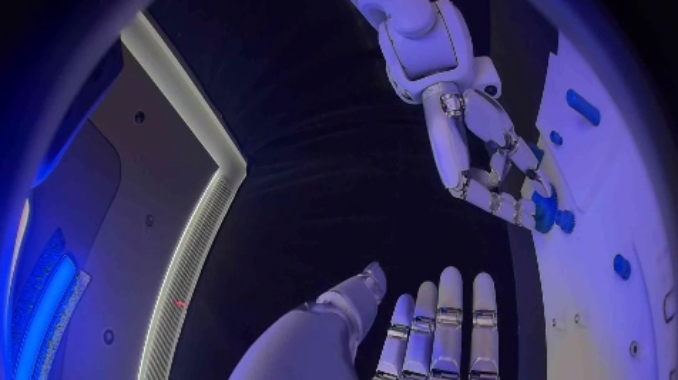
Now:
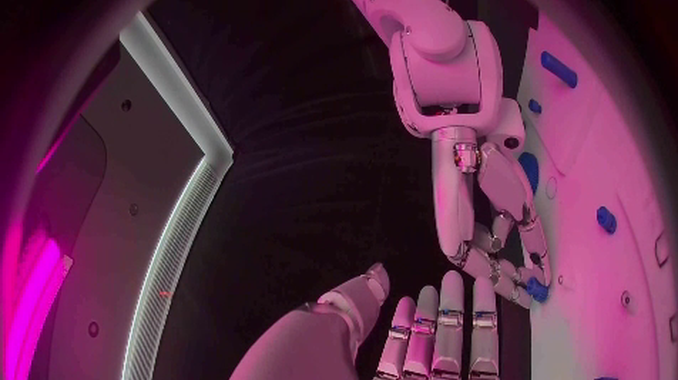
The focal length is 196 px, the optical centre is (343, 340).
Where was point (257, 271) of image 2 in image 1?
[273, 283]
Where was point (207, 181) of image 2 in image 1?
[221, 193]
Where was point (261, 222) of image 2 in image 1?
[276, 234]
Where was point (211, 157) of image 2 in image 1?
[225, 169]
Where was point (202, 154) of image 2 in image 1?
[217, 167]
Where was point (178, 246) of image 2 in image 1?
[194, 257]
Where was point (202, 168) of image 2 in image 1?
[217, 181]
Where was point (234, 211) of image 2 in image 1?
[248, 223]
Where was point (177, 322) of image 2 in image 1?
[193, 331]
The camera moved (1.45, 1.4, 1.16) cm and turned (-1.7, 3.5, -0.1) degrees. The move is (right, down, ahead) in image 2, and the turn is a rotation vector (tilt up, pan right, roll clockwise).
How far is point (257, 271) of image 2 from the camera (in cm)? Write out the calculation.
In image 1: (273, 283)
Lens distortion: too large to triangulate
Depth ≈ 80.7 cm
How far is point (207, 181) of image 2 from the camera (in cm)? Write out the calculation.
In image 1: (221, 193)
Lens distortion: too large to triangulate
Depth ≈ 108.9 cm
